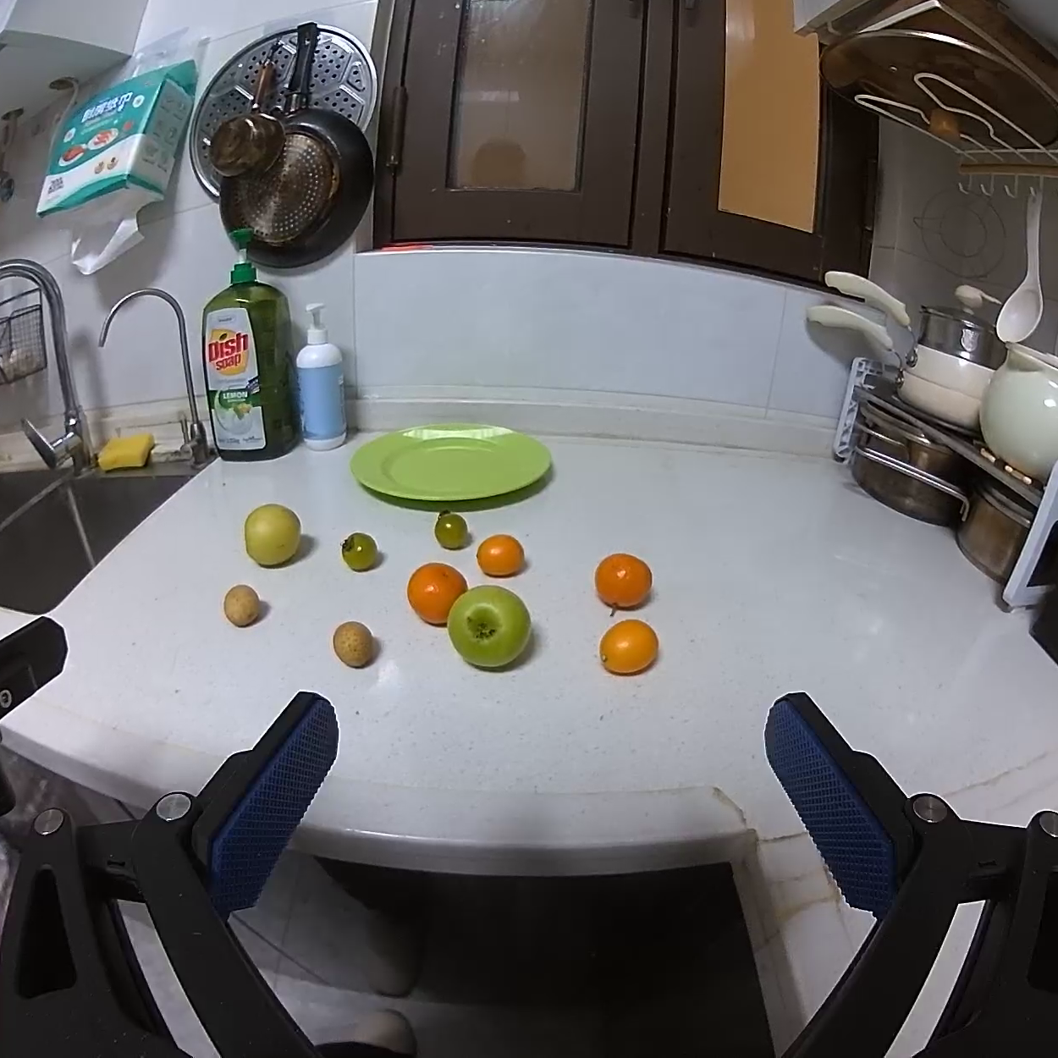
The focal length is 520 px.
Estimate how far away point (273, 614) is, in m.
0.34
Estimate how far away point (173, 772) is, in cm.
20.9
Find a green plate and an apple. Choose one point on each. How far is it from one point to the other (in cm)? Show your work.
Green plate: at (438, 460), depth ~ 58.5 cm
Apple: at (490, 620), depth ~ 29.5 cm
Gap in the image plane ~ 16.5 cm
Depth gap = 58.5 - 29.5 = 29.0 cm
Total distance = sqrt(gap in the image plane**2 + depth gap**2) = sqrt(16.5**2 + 29.0**2) = 33.4 cm
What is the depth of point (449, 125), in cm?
54.9
